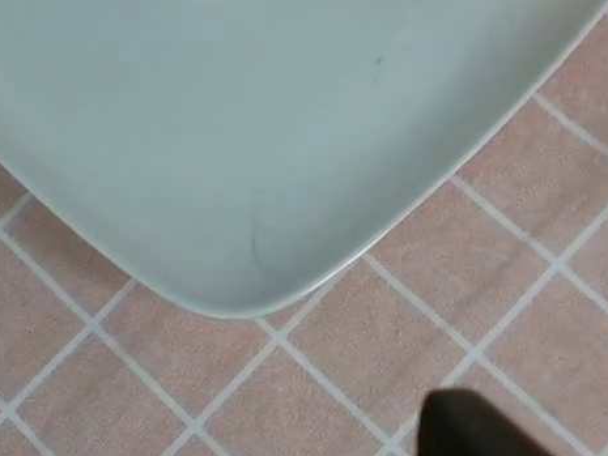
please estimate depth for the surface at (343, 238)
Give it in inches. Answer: About 15 in.
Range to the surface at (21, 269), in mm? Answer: About 396 mm.
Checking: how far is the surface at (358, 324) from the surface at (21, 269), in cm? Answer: About 11 cm.
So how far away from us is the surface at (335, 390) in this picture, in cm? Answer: About 39 cm.
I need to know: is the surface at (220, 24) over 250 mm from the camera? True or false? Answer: True.
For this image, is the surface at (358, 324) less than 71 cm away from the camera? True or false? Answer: True.
